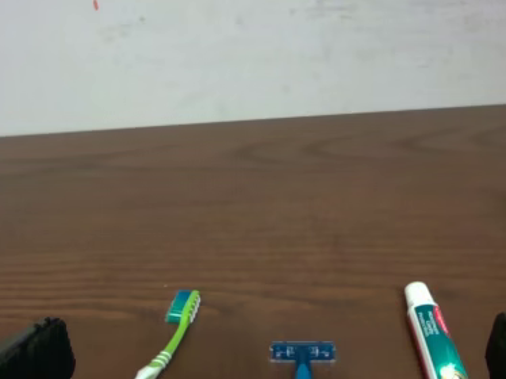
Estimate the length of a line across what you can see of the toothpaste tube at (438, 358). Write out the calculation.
Physical size ≈ 2.1 cm
Edge pixels: (422, 365), (456, 351)
Size in the image = √((456 − 422)² + (365 − 351)²) = 37 px
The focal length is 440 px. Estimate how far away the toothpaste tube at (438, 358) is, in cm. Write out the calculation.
Distance = focal length × physical size ÷ size in the image = 440 × 2.1 ÷ 37 = 25.0 cm
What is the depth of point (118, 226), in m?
0.423
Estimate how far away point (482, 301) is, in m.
0.312
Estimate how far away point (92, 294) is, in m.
0.347
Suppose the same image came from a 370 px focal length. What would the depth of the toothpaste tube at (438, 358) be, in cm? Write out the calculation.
Distance = focal length × physical size ÷ size in the image = 370 × 2.1 ÷ 37 = 21.0 cm
